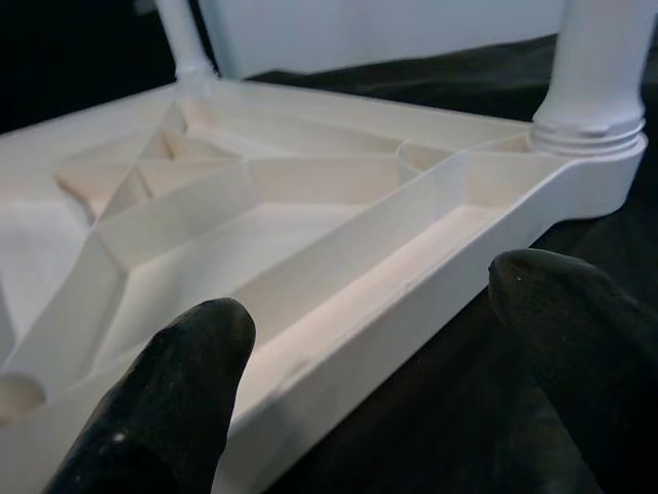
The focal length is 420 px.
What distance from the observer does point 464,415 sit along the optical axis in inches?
6.05

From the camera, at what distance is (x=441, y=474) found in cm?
13.6

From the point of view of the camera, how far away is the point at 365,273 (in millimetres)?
217

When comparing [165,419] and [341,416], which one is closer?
[165,419]

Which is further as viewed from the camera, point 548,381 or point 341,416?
point 341,416

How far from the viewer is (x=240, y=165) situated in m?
0.293

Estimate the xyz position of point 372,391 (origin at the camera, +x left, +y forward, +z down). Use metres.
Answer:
(-0.017, 0.164, 0.059)

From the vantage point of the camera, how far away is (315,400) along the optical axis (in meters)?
0.139

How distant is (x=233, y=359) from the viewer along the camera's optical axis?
86 millimetres

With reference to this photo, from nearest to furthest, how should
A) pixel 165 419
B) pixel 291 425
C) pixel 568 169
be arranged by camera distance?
pixel 165 419 → pixel 291 425 → pixel 568 169

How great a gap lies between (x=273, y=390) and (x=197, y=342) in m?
0.056

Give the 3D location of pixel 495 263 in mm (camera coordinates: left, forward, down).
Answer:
(-41, 101, 5)

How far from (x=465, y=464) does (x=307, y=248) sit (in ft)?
0.341

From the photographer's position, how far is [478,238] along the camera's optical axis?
171mm

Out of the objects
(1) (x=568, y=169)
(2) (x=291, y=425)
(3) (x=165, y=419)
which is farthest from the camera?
(1) (x=568, y=169)

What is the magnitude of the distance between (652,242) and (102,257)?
305 mm

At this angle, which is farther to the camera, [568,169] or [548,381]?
[568,169]

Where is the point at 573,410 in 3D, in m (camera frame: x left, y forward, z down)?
(-0.043, 0.073, 0.030)

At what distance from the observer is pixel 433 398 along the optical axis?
0.161m

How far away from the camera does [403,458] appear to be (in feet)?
0.467

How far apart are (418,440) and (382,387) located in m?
0.025
